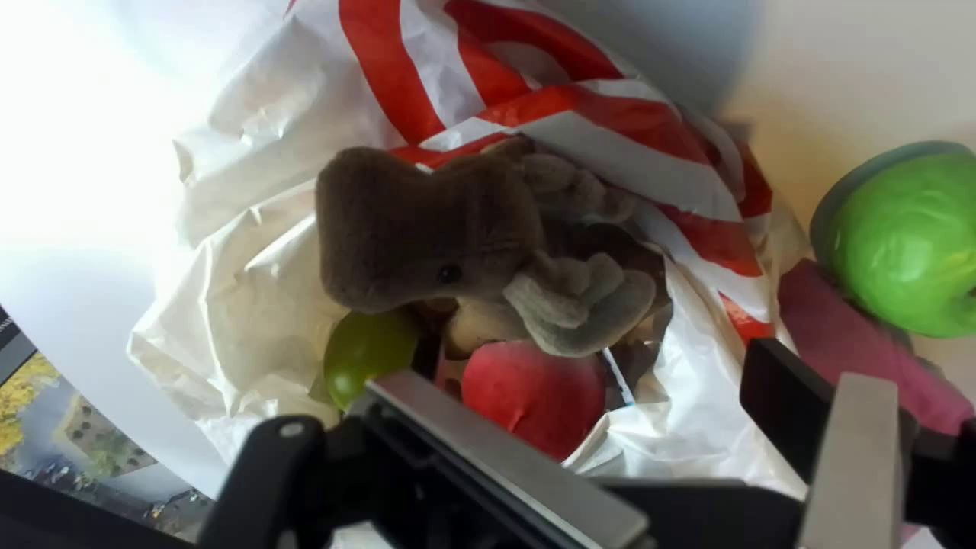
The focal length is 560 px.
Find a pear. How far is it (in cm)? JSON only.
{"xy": [366, 354], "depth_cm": 28.9}
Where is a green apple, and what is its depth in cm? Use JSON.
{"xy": [908, 245], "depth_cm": 22.9}
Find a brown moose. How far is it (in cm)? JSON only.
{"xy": [426, 228], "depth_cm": 16.9}
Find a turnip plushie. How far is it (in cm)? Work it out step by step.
Position in the image: (533, 393)
Edge pixels: (477, 349), (595, 420)
Size in the image = √((595 - 477)² + (420 - 349)²) = 138 px
Real size ≈ 7.0 cm
Depth = focal length · real size / size in the image = 560 · 7.0 / 138 = 28.4 cm
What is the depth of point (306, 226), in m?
0.261
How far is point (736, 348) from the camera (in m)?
0.245
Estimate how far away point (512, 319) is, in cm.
23.3
